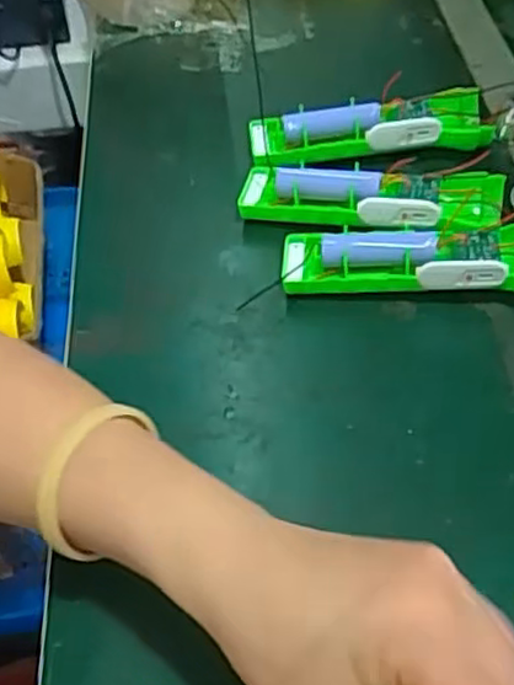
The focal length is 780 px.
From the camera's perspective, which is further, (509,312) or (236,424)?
(509,312)

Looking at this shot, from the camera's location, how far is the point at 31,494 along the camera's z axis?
0.956 ft

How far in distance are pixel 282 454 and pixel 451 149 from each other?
27.6 cm

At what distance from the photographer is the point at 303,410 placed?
0.415m

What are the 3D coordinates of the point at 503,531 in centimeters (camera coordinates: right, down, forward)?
(11.5, 8.9, 35.0)

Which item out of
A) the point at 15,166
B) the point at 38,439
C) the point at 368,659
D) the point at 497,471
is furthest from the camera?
the point at 15,166

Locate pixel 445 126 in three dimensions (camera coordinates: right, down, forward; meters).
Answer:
(0.129, -0.144, 0.539)

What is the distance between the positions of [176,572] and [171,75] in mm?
493

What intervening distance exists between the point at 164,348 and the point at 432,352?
151 millimetres

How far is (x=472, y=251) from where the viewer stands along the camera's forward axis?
0.449 m

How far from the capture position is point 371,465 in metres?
0.385

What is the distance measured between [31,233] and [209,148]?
30.9cm

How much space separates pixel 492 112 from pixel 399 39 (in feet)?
0.484

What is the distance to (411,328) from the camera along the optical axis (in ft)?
1.477

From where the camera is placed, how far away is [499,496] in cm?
36.4

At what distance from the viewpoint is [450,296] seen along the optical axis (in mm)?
458

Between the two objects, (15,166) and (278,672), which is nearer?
(278,672)

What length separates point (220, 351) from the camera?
44.0 centimetres

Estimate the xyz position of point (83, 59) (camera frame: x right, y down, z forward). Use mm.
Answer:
(-210, -342, 1032)

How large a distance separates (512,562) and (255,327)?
0.197m

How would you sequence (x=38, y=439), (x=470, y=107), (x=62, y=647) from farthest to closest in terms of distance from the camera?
(x=470, y=107)
(x=62, y=647)
(x=38, y=439)

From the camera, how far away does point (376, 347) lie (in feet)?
1.449

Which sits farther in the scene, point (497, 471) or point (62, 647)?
point (497, 471)
